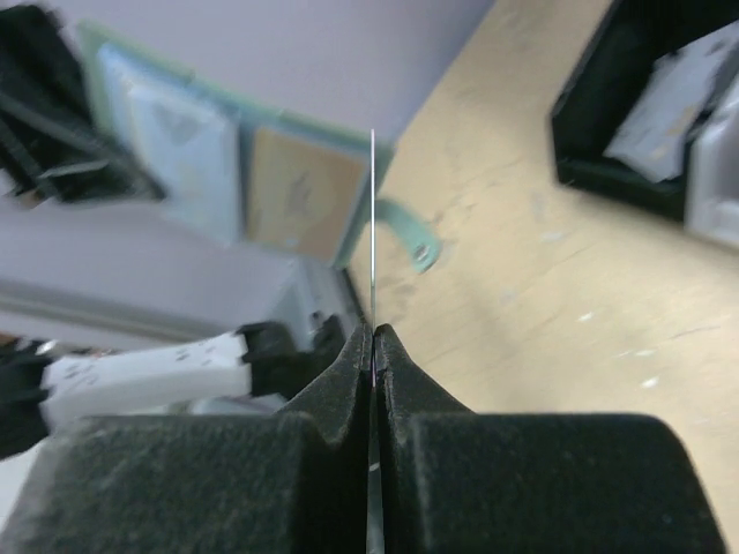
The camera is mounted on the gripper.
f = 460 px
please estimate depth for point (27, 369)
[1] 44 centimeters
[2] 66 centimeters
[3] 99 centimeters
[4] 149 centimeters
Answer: [1]
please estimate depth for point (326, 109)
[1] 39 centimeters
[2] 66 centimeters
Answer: [2]
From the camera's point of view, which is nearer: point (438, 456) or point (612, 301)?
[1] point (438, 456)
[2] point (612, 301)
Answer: [1]
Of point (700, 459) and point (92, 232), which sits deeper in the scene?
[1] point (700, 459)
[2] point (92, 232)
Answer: [2]
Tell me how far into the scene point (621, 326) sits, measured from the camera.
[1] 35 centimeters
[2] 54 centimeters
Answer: [1]
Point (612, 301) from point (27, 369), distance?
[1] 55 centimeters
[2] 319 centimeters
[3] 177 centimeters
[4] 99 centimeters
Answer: [1]
